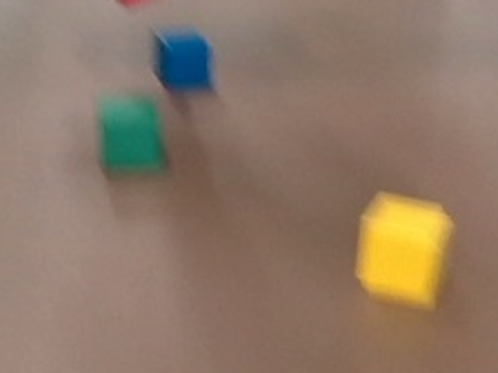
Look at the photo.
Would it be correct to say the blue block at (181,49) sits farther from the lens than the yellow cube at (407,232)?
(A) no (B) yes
B
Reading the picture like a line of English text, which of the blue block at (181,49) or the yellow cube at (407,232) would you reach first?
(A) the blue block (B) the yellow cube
A
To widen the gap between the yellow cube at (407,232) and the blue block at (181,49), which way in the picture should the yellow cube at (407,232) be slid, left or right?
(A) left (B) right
B
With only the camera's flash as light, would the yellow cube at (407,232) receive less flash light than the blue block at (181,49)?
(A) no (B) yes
A
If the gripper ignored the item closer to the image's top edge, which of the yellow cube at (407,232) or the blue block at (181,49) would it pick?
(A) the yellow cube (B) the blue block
A
